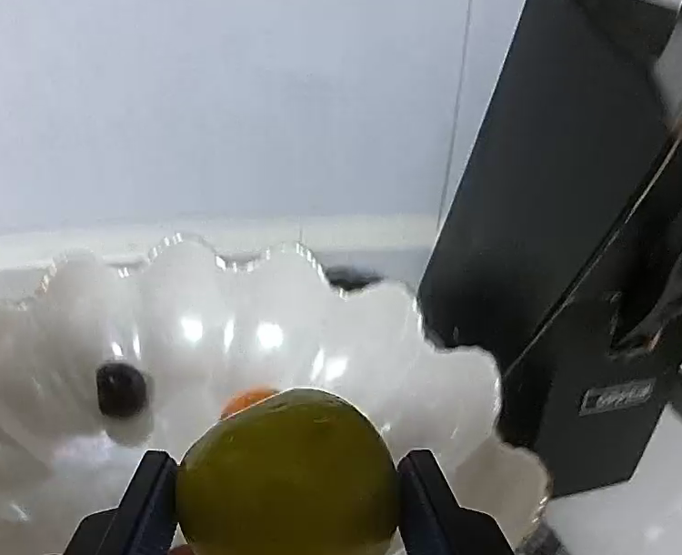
pixel (604, 289) depth: 7.8 inches.
sensor-to-pixel (295, 397) distance: 4.6 inches.
depth to pixel (540, 313): 8.5 inches.
